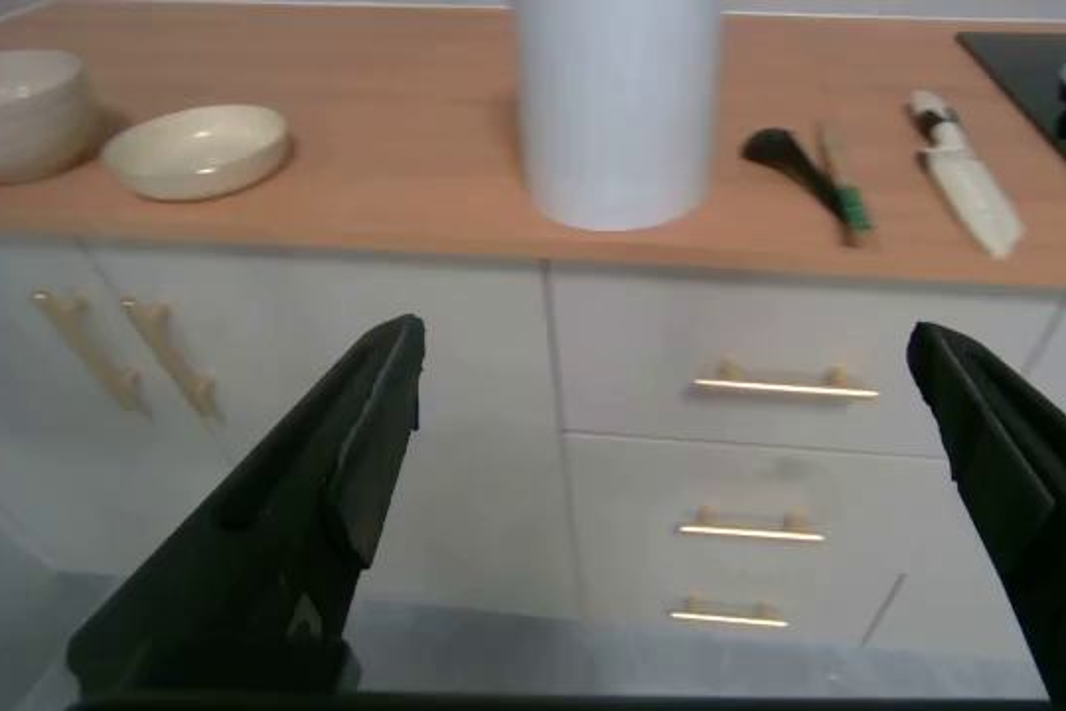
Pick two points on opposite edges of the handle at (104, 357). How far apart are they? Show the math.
Real size ≈ 11.7 cm
Opposite edges: (56, 298), (140, 401)
Size in pixels = sqrt((140 - 56)^2 + (401 - 298)^2) = 133 px
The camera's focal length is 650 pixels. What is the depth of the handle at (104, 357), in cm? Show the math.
Distance from the camera = focal length * real size / size in pixels = 650 * 11.7 / 133 = 57.2 cm
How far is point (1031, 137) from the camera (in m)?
0.542
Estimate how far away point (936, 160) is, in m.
0.494
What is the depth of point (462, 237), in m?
0.431
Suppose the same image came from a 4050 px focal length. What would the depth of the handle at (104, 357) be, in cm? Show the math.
Distance from the camera = focal length * real size / size in pixels = 4050 * 11.7 / 133 = 356.3 cm
